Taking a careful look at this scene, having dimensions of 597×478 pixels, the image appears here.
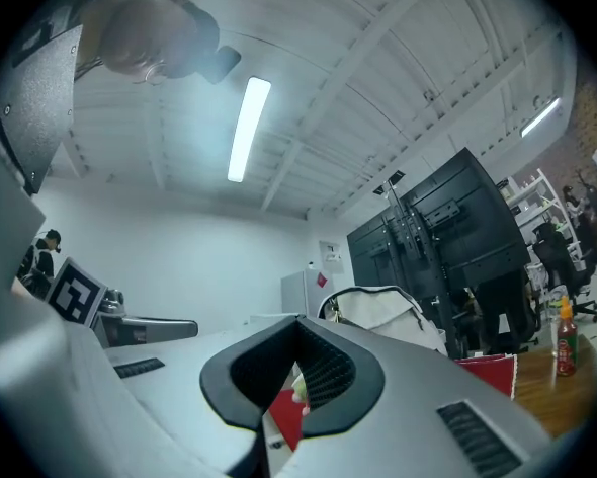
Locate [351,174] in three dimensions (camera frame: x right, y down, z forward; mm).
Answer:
(939, -1134, 2493)

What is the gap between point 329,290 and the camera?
6.684 feet

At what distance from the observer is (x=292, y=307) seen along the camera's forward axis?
1.975m

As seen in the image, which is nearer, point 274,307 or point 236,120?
point 236,120

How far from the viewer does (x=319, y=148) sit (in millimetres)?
1987

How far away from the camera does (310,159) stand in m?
2.161

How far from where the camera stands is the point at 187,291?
1.720 meters

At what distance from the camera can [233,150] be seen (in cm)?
142.1

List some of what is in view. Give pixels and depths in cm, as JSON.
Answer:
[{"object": "bag", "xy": [380, 311], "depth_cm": 38.9}]

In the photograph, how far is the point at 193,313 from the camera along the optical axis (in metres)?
1.649

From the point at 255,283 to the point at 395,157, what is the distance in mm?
3048

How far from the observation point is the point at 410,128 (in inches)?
64.10

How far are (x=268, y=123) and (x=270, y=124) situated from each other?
28 mm

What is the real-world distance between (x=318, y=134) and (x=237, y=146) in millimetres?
1080

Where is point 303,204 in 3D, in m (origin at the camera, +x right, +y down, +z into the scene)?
(0.096, -0.736, 3.156)

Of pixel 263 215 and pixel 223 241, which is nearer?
pixel 223 241

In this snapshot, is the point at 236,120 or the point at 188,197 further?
the point at 188,197

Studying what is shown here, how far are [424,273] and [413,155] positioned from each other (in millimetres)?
2173
